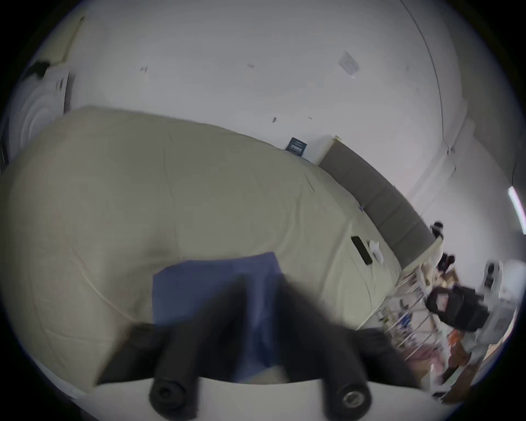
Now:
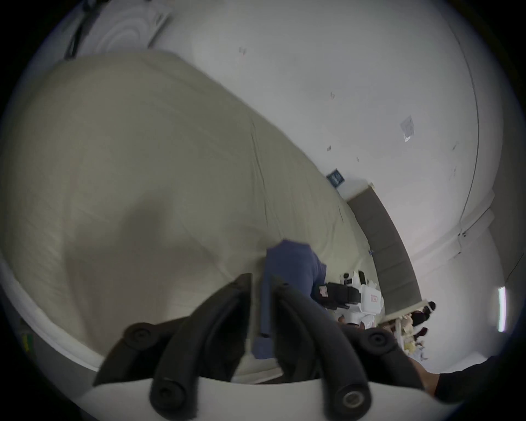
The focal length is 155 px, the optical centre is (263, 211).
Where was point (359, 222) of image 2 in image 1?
[338, 180]
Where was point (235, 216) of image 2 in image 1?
[140, 258]
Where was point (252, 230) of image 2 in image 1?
[161, 265]
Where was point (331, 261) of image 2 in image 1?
[300, 246]
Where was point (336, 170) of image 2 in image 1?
[293, 138]
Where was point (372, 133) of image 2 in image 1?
[312, 86]
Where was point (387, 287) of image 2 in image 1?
[394, 238]
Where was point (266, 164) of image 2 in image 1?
[184, 178]
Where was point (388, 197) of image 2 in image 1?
[361, 142]
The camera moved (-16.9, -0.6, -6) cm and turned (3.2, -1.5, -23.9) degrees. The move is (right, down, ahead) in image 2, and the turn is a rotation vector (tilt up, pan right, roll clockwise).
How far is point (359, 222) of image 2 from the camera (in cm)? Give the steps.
In image 1: (338, 180)
Lens distortion: too large to triangulate
Depth ≈ 120.1 cm
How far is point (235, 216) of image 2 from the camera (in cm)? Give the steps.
In image 1: (140, 258)
Lens distortion: too large to triangulate
Depth ≈ 26.1 cm
